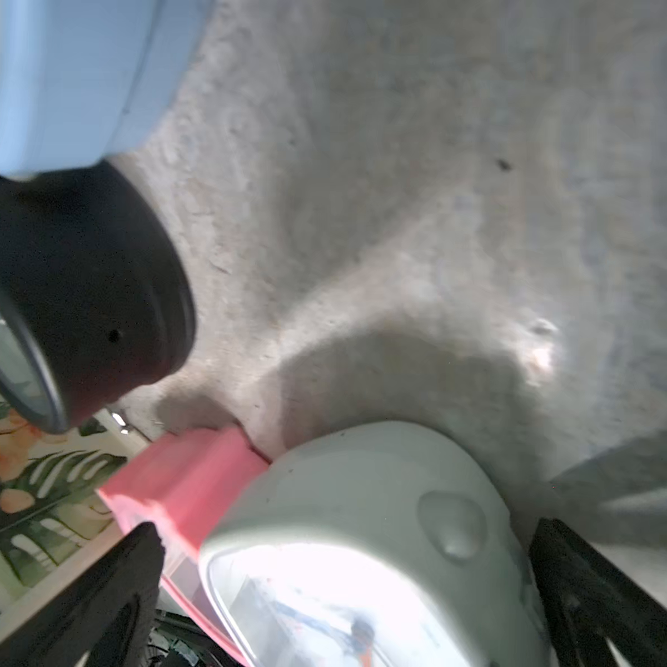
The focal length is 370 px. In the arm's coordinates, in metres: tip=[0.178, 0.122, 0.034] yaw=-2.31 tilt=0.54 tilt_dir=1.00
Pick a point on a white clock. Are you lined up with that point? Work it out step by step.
White clock: pixel (374, 520)
Spot straight below the gripper: (342, 543)
Gap right in the picture ≈ 0.010 m
Gap up in the picture ≈ 0.022 m
Picture right, in the arm's axes = (cos(yaw), sin(yaw)) = (cos(-2.31), sin(-2.31)) = (-0.674, -0.739)
Picture up, in the arm's axes = (-sin(yaw), cos(yaw)) = (0.739, -0.674)
Move = gap right · picture right + gap up · picture up = 0.010 · (-0.674, -0.739) + 0.022 · (0.739, -0.674) = (0.010, -0.022) m
New position = tip + move = (0.178, 0.122) + (0.010, -0.022) = (0.188, 0.100) m
Length of the move = √(0.010² + (-0.022)²) = 0.024 m
Lined up (within 0.02 m)? 0.024 ≥ 0.02, so no
